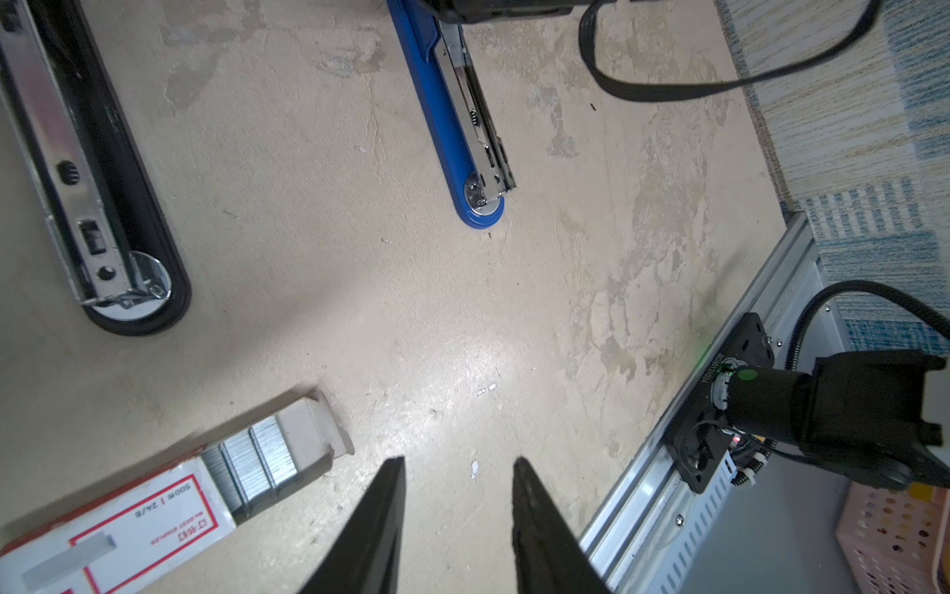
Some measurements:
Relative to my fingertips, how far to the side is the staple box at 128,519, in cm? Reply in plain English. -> About 13.7cm to the left, I think.
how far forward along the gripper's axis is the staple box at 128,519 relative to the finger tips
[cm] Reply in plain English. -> The staple box at 128,519: 2.4cm.
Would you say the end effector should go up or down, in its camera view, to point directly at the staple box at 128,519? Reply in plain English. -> Nudge it down.
